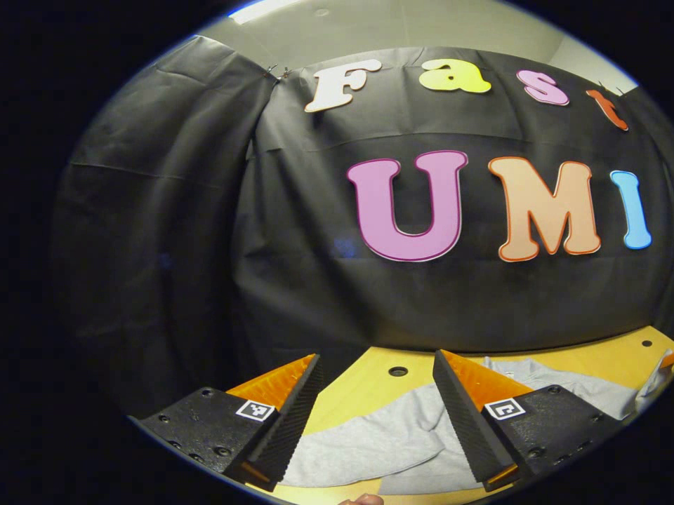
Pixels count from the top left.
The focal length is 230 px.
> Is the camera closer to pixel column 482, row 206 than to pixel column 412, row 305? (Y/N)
Y
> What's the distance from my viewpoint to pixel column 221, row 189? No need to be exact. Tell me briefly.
Maybe 60cm.
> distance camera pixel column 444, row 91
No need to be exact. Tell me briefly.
Estimated at 46cm.
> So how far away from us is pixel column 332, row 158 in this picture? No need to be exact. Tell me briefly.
Roughly 62cm.
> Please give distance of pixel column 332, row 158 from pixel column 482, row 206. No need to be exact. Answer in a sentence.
I get 45cm.
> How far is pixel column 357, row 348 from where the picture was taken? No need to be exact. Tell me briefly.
66cm from the camera.
